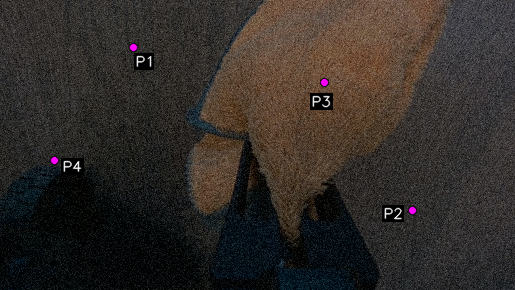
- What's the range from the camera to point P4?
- roughly 0.48 meters
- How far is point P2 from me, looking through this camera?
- roughly 0.47 meters
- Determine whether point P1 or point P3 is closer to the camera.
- point P3
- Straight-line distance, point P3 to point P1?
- roughly 0.38 meters
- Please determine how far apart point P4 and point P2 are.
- roughly 0.63 meters
